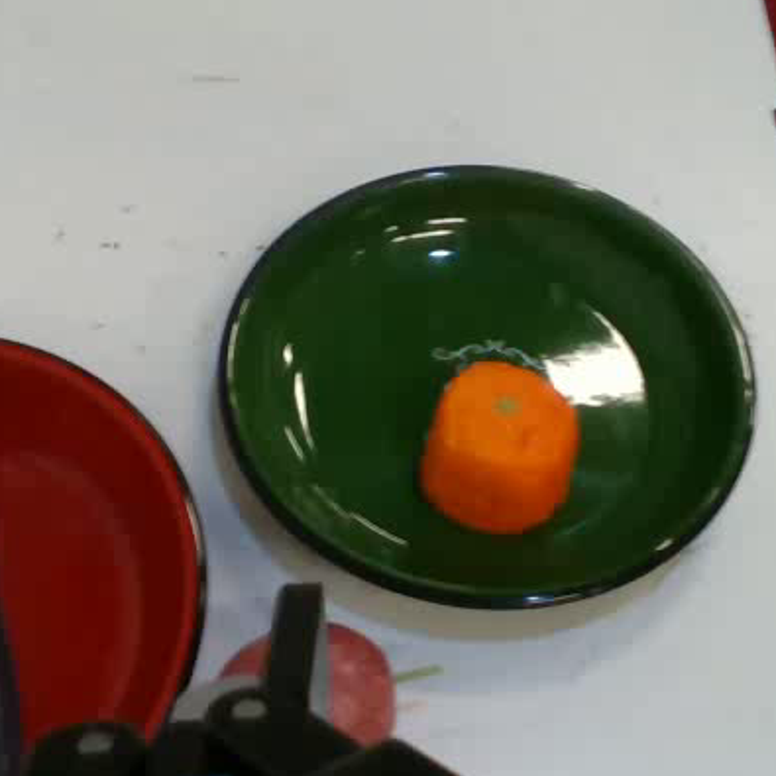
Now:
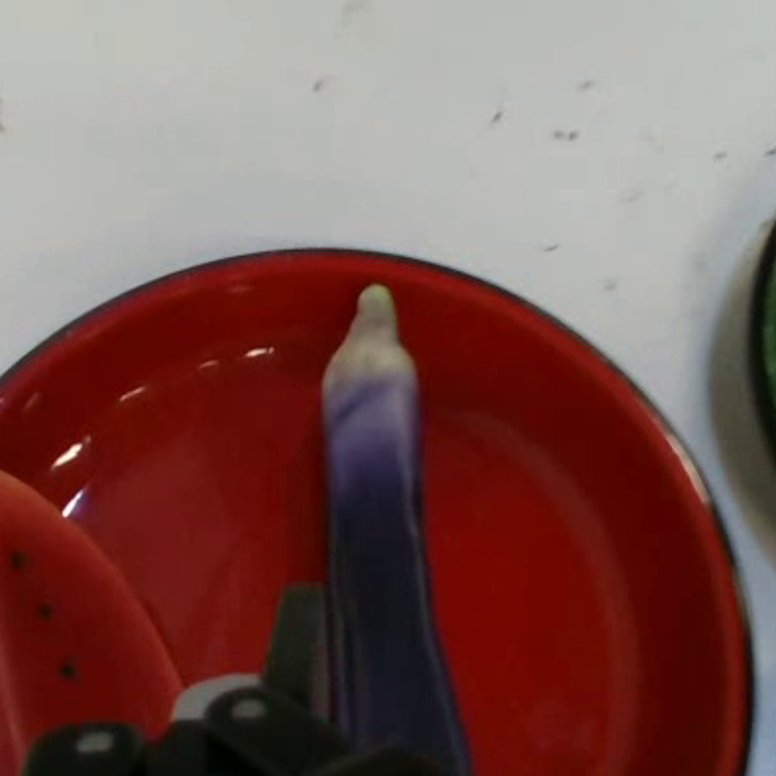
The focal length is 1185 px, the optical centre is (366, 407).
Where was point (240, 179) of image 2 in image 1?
out of view
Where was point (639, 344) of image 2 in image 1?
[159, 388]
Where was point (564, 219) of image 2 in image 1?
[108, 304]
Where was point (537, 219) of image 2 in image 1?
[87, 306]
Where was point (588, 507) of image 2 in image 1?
[111, 502]
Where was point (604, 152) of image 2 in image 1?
[138, 255]
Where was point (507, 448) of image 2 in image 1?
[55, 469]
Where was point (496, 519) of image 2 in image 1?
[46, 520]
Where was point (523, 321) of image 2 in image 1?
[54, 372]
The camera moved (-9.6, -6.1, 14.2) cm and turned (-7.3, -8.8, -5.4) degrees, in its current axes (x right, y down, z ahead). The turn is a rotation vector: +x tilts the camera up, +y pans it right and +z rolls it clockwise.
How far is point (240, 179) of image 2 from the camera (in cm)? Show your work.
Match in image 1: out of view, so can't triangulate
Estimated depth ≈ 43.5 cm
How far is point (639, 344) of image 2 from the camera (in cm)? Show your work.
Match in image 1: (159, 388)
Lens distortion: small
With the camera's turn undone = (159, 388) rotated by (7.3, 8.8, 5.4) degrees = (352, 226)
Disparity in x = 352 - 639 = -287 px
Pixels from centre = 352 - 366 = -14 px
Depth = (focal length * move right - pixels from centre * move ahead) / disparity = (1185 * (-9.6) - (-14) * 14.2) / (-287) = (-11376 - (-198.8)) / (-287) = -11177.2 / (-287) = 38.9 cm
